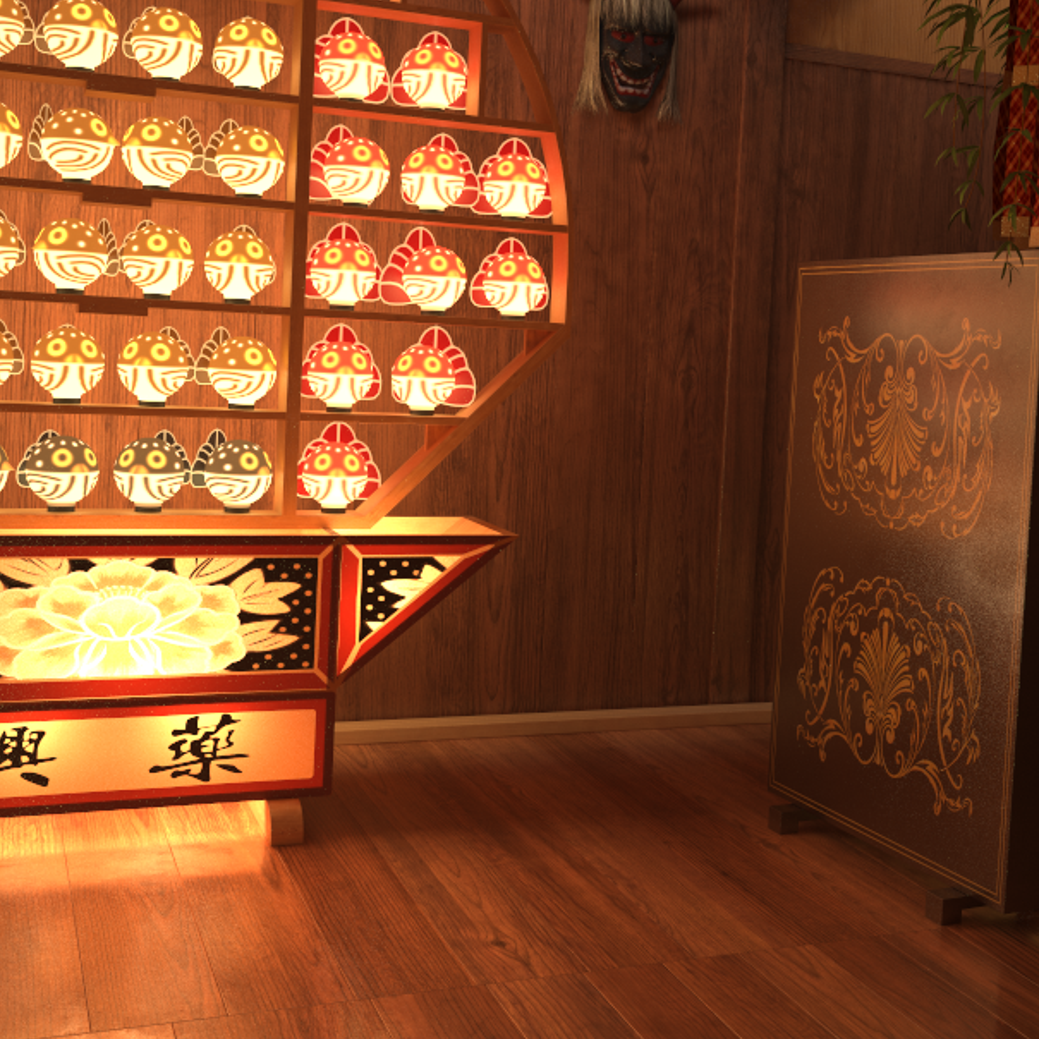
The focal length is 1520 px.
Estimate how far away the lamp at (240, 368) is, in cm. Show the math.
Edges: (206, 341), (271, 387)
Actual span ≈ 16.8 cm
Span in the image = √((271 - 206)² + (387 - 341)²) = 80 px
Depth = focal length · actual span / span in the image = 1520 · 16.8 / 80 = 319.2 cm
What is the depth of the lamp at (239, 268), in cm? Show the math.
Edges: (217, 238), (260, 291)
Actual span ≈ 14.3 cm
Span in the image = √((260 - 217)² + (291 - 238)²) = 68 px
Depth = focal length · actual span / span in the image = 1520 · 14.3 / 68 = 319.6 cm
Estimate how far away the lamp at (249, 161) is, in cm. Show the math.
Edges: (211, 134), (277, 181)
Actual span ≈ 16.8 cm
Span in the image = √((277 - 211)² + (181 - 134)²) = 81 px
Depth = focal length · actual span / span in the image = 1520 · 16.8 / 81 = 315.3 cm
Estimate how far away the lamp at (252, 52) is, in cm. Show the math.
Edges: (248, 15), (248, 87)
Actual span ≈ 15.0 cm
Span in the image = 87 - 15 = 72 px
Depth = focal length · actual span / span in the image = 1520 · 15.0 / 72 = 316.7 cm
